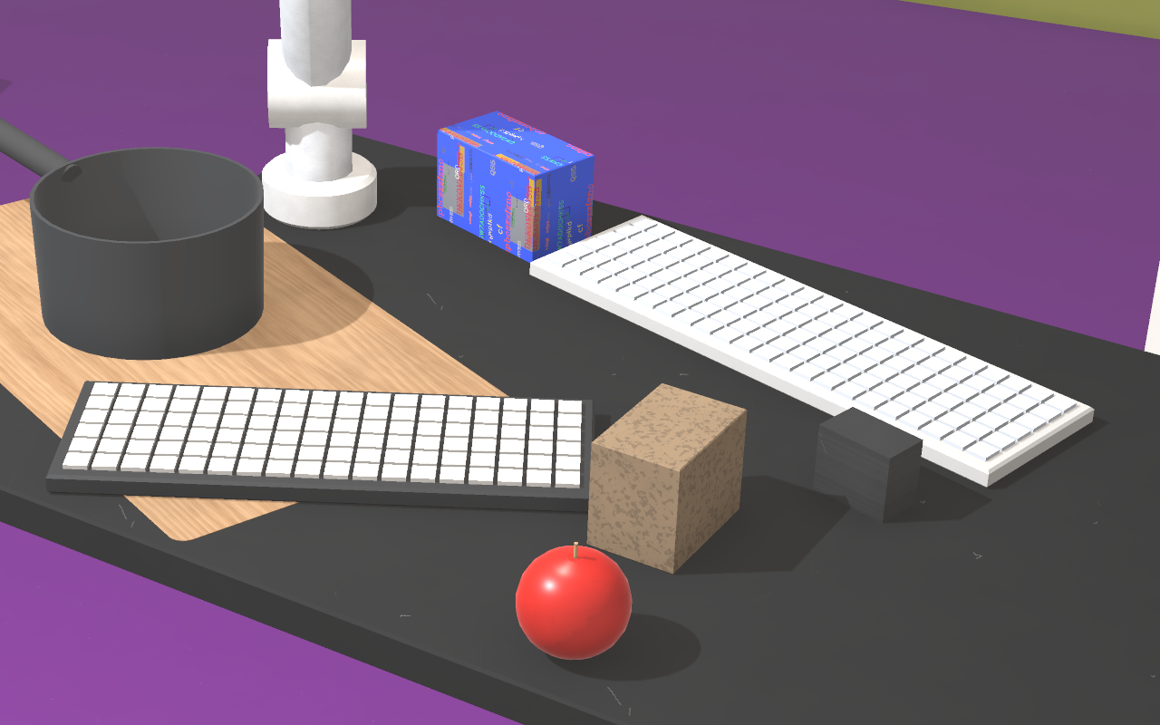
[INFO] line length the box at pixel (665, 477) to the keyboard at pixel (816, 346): 0.31m.
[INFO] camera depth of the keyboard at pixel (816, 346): 1.73m.
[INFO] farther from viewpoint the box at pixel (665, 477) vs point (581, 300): Point (581, 300).
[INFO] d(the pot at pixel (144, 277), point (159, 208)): 0.17m.
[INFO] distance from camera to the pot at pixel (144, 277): 1.68m.
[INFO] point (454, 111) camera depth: 4.24m.
